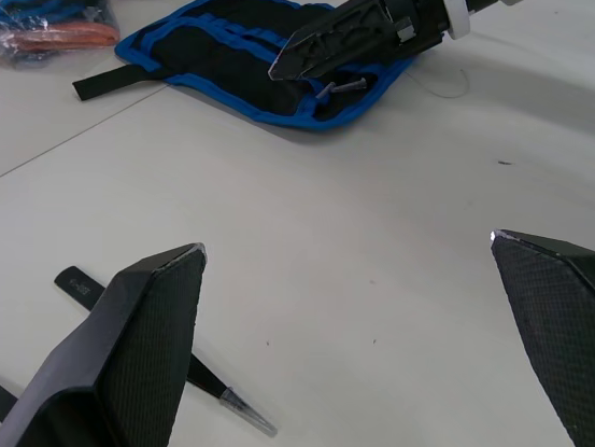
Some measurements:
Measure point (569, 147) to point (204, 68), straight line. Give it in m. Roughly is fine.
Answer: 0.26 meters
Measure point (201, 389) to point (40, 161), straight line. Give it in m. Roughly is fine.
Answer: 0.18 meters
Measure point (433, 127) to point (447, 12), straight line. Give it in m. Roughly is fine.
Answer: 0.07 meters
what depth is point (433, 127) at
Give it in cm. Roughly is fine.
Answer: 28 centimeters
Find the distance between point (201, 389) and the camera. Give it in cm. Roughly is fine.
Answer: 17 centimeters
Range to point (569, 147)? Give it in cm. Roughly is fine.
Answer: 27 centimeters
